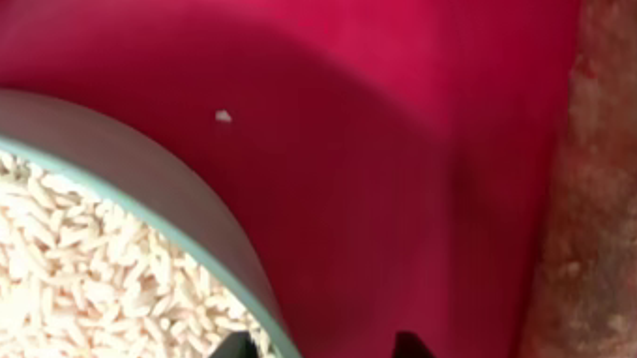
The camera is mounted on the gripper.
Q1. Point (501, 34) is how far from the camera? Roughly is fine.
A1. 11cm

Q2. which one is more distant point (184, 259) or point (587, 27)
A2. Point (184, 259)

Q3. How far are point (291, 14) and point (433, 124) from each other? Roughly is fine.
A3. 3cm

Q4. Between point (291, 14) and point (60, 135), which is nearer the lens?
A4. Point (60, 135)

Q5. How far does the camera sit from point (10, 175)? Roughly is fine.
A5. 11cm

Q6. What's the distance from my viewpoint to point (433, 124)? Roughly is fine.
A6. 12cm

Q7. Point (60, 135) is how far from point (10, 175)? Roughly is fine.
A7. 3cm

